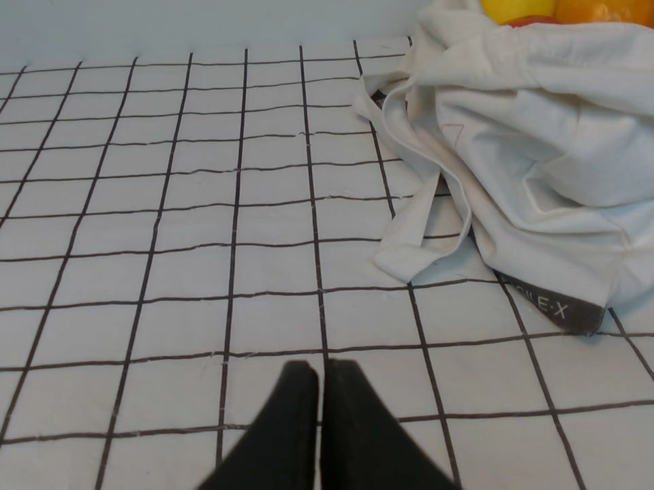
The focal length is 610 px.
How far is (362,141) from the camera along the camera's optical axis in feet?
1.38

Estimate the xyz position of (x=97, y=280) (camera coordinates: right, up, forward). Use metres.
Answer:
(-0.121, -0.019, 0.321)

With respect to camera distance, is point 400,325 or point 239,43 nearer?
point 400,325

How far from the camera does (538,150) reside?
0.31m

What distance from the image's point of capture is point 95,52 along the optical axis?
0.52 metres

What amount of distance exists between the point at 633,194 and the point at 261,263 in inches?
7.39

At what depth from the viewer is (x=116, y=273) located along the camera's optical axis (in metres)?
0.33

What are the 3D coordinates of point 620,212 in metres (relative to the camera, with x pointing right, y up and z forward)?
(0.144, 0.016, 0.308)

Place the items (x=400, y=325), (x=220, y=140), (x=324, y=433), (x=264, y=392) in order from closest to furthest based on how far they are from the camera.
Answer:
(x=324, y=433) < (x=264, y=392) < (x=400, y=325) < (x=220, y=140)

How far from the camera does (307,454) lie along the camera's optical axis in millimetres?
83

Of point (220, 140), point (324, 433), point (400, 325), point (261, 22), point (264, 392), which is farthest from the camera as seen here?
point (261, 22)

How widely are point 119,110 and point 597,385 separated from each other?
362mm

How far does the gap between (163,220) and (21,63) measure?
0.26m

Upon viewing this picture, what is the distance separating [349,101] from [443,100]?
0.481 ft

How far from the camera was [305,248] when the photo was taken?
338 millimetres

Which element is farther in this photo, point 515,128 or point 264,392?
point 515,128

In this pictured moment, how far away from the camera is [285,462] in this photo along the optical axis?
78mm

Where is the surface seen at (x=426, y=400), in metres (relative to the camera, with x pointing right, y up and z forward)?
(0.043, -0.067, 0.266)

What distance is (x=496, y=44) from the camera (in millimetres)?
295

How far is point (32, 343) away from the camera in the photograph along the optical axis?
0.29 metres

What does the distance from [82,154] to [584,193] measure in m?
0.31

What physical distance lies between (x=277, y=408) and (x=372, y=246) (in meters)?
0.25

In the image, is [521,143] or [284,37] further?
[284,37]
